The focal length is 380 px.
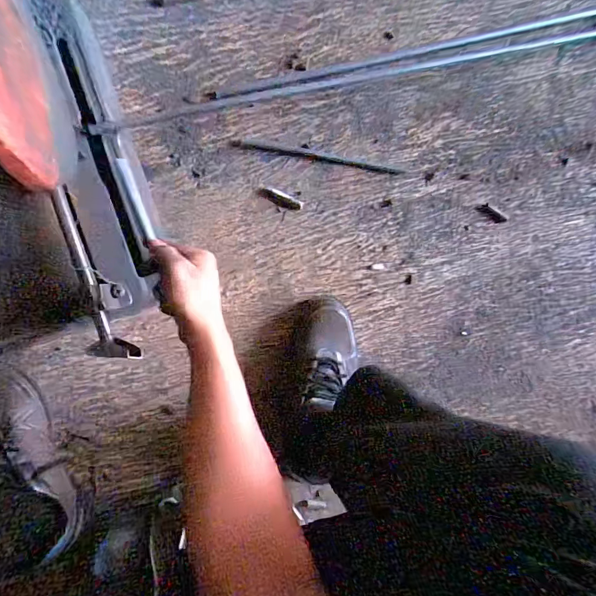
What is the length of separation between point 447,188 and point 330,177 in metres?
0.212

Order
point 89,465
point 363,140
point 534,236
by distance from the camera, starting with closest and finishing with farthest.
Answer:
point 89,465 < point 363,140 < point 534,236

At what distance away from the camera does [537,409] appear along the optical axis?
0.699m

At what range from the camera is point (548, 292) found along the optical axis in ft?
2.347

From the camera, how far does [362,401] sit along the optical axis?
18.87 inches

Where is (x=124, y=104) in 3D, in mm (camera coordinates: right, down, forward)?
(-263, -294, 581)

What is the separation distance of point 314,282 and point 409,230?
0.618ft

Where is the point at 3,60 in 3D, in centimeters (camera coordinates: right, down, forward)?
(-17.6, -14.2, 22.8)

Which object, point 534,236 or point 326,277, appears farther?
point 534,236

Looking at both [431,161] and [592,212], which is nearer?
[431,161]

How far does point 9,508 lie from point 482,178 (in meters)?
0.841

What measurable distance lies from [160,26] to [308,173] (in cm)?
32.0

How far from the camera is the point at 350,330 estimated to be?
0.602m

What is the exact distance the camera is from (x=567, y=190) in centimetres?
72.7

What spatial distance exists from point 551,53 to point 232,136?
1.946 feet

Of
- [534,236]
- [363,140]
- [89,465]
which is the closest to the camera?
[89,465]

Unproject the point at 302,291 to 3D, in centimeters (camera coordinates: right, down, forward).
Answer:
(0.7, -1.0, 63.2)

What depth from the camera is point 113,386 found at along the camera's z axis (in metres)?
0.583

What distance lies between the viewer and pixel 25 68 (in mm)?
251

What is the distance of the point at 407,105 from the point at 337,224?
9.65 inches

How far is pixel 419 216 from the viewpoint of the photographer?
66.8 cm

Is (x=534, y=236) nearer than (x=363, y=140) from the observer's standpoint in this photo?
No

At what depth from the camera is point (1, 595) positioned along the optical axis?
0.394 m
